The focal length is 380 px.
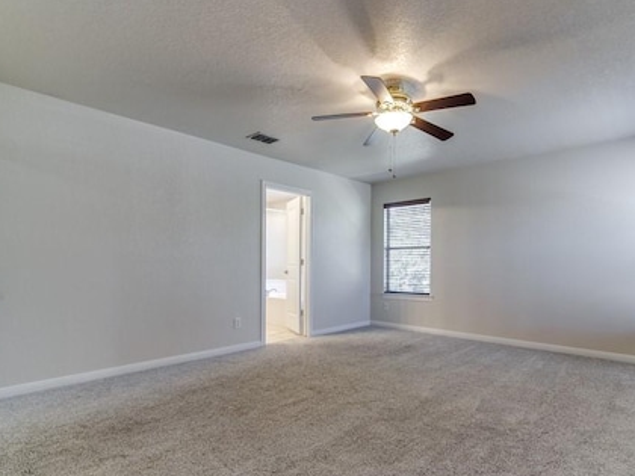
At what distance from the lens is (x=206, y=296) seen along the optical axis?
4450 mm

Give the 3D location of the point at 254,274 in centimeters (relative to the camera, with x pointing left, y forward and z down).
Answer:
(73, 486, 47)

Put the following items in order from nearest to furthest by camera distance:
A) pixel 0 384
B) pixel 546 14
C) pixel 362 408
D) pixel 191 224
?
pixel 546 14
pixel 362 408
pixel 0 384
pixel 191 224

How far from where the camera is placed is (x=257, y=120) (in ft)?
12.4

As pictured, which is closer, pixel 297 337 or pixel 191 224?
pixel 191 224

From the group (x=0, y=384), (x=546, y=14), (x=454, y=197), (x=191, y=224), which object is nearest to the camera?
(x=546, y=14)

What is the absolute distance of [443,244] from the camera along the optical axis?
5.37 m

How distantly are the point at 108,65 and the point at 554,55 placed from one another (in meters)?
2.99

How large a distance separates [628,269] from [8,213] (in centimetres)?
573

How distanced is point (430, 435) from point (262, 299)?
3.07 meters

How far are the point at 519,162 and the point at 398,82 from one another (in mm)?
2730

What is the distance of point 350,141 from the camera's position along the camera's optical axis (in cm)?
423

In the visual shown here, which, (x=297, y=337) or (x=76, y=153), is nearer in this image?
(x=76, y=153)

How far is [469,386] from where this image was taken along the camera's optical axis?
3.04 meters

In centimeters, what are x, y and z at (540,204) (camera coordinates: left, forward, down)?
(-276, 436, -41)

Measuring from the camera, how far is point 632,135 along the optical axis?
11.8 feet

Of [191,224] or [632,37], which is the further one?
[191,224]

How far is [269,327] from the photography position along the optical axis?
648 cm

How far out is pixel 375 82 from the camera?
238cm

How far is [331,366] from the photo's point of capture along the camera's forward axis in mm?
3828

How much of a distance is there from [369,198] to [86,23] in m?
4.61

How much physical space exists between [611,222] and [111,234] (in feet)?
16.7

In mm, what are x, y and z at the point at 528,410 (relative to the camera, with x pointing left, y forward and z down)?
(-1526, 2459, 1243)
